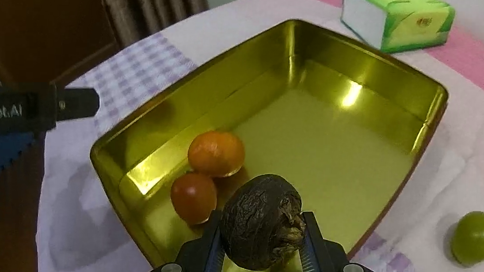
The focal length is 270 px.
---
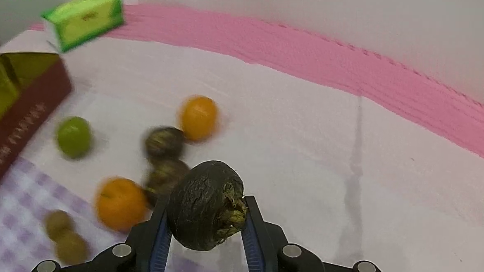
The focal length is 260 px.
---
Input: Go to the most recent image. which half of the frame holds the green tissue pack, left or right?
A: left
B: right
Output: A
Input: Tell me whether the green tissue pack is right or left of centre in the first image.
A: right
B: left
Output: A
